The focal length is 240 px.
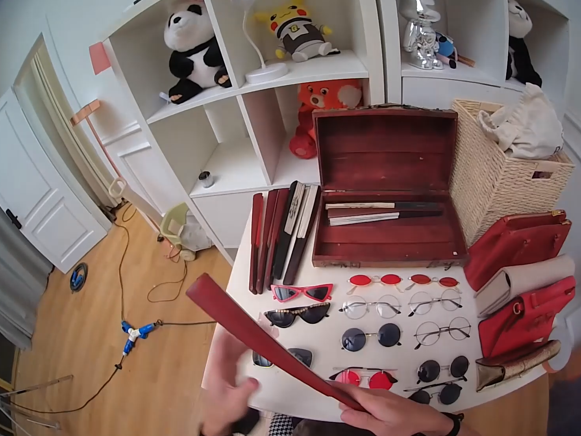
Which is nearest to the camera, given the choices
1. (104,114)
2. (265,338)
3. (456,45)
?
(265,338)

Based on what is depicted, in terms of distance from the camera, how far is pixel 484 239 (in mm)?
385

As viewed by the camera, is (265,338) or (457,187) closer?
(265,338)

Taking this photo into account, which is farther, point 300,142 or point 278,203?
point 300,142

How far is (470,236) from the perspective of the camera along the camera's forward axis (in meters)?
0.493

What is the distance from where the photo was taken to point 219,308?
0.703 ft

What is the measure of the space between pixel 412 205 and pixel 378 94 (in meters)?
0.312

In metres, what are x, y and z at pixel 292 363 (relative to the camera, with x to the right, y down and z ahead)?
(0.002, 0.146, 0.211)

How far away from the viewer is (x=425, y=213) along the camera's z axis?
591mm

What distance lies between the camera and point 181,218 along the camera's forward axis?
1.555 metres

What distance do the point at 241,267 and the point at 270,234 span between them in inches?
4.57

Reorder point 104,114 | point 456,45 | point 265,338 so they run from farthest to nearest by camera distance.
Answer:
point 104,114, point 456,45, point 265,338

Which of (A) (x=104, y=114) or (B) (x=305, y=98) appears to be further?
(A) (x=104, y=114)

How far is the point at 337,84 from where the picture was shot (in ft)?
2.094

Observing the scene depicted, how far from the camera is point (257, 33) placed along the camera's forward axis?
2.321 ft

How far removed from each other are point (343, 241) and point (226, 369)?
0.436 metres

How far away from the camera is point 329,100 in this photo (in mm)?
673

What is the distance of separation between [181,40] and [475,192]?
0.861 m

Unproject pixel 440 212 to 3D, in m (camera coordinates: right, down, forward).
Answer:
(0.417, -0.014, 0.580)

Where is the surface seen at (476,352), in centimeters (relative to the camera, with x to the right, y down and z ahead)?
(38.5, 28.2, 32.7)

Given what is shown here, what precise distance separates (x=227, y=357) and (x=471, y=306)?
19.93 inches

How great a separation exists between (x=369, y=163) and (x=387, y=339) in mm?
477

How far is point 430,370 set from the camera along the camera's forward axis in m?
0.357
